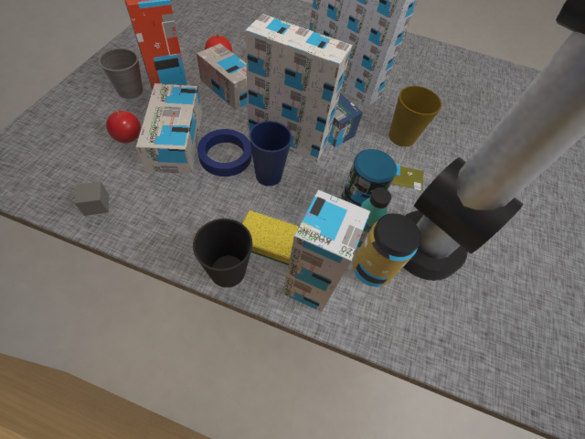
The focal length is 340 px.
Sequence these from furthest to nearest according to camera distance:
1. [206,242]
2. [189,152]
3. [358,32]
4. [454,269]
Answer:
1. [358,32]
2. [189,152]
3. [454,269]
4. [206,242]

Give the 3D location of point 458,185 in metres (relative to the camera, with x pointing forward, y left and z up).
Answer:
(0.461, -0.226, 0.047)

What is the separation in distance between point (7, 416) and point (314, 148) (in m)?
0.59

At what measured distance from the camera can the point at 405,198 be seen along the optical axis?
679mm

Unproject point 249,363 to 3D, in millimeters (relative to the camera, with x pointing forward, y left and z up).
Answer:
(1257, 161, -534)

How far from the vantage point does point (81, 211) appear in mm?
582

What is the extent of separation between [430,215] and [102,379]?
124.2cm

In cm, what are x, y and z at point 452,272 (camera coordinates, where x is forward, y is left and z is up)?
(56.7, -26.9, -8.8)

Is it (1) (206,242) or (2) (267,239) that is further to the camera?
(2) (267,239)

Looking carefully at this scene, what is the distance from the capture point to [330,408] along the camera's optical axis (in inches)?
47.44

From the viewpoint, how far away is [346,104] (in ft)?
2.31

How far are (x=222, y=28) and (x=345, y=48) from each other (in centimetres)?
53.9

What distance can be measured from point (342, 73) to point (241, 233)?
31.3cm

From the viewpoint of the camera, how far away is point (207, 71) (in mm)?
757

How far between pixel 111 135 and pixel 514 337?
799mm

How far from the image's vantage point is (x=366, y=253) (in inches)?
20.34

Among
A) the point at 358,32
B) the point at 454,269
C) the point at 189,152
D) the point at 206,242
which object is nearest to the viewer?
the point at 206,242

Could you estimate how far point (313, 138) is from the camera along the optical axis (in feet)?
2.16

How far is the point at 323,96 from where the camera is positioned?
0.57 metres

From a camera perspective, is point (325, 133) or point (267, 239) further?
point (325, 133)

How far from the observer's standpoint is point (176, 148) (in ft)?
1.98

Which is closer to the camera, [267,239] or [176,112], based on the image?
[267,239]

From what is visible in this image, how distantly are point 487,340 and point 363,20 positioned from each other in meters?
0.64
